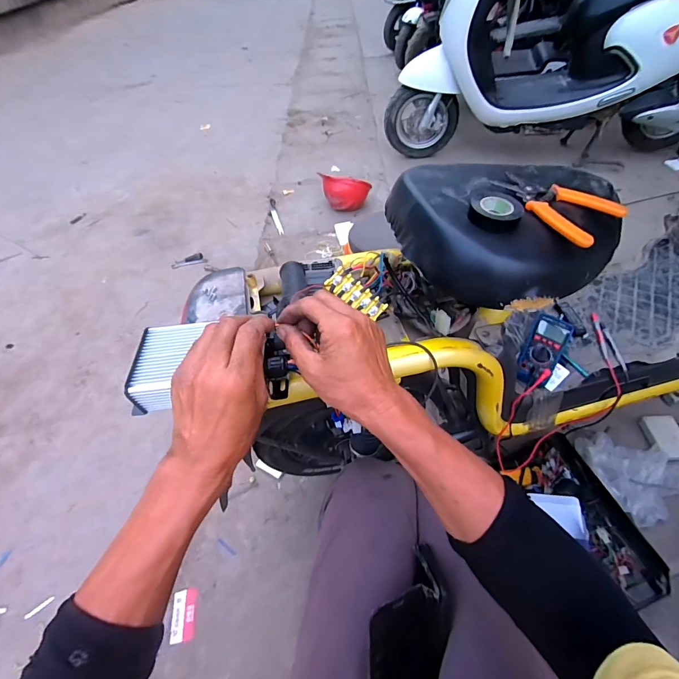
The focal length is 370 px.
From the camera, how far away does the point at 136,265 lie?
155.5cm

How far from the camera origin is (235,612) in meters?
0.834

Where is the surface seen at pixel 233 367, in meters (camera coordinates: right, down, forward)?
(-0.087, 0.023, 0.317)

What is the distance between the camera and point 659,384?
725mm

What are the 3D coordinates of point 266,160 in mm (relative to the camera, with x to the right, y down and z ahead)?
(-400, -998, 2050)

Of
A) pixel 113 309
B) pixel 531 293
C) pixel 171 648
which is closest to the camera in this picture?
pixel 531 293

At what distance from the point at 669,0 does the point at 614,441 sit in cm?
146.8

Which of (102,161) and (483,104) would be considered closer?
(483,104)

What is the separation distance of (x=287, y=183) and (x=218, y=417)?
179.8cm

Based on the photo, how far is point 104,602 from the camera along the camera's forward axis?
0.292 meters

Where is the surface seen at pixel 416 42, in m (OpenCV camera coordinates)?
(0.441, -1.696, 2.026)

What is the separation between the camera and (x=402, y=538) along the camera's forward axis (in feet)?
1.568

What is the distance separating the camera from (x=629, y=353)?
0.693 meters

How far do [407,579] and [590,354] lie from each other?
0.538 meters

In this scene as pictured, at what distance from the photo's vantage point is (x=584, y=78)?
1377 mm

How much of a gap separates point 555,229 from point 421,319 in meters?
0.210

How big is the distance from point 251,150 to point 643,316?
2.083 m

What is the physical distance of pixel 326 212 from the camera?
169.3cm

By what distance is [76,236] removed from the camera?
168.6 cm

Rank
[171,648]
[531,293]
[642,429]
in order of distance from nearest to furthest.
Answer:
1. [531,293]
2. [171,648]
3. [642,429]

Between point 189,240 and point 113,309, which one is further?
point 189,240

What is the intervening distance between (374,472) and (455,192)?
0.392 meters
